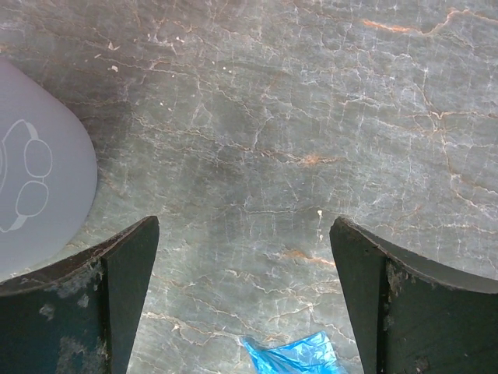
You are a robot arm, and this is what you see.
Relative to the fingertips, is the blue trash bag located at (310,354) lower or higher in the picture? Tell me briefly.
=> In the picture, the blue trash bag located at (310,354) appears lower than the fingertips.
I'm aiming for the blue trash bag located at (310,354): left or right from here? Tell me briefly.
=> Hmm, right.
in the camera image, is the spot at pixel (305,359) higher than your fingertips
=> No.
